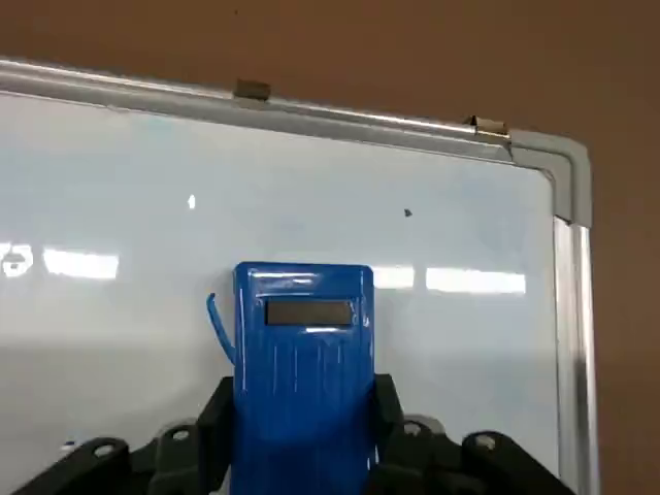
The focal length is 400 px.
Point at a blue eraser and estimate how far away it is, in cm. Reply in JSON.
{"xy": [304, 350], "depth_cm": 13.6}
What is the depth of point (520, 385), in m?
0.181
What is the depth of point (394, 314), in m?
0.179
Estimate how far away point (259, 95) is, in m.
0.183
